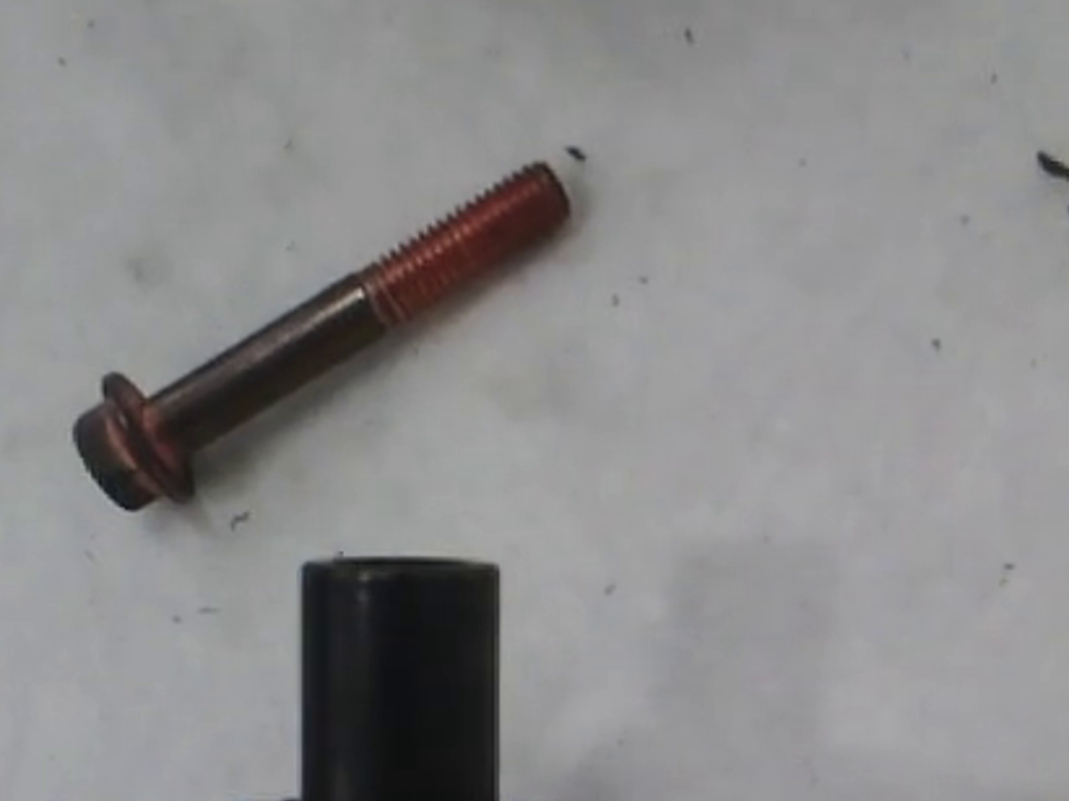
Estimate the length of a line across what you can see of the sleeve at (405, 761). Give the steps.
Actual span ≈ 1.8 cm
Endpoints: (303, 761), (498, 761)
Span in pixels = 498 - 303 = 195 px
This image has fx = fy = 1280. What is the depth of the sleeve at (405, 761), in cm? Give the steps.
Depth = focal length × actual span / span in pixels = 1280 × 1.8 / 195 = 11.8 cm
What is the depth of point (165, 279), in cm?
19.3
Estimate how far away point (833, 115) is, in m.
0.169
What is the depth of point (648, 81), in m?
0.177
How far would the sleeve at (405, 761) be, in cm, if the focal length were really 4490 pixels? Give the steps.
Depth = focal length × actual span / span in pixels = 4490 × 1.8 / 195 = 41.4 cm
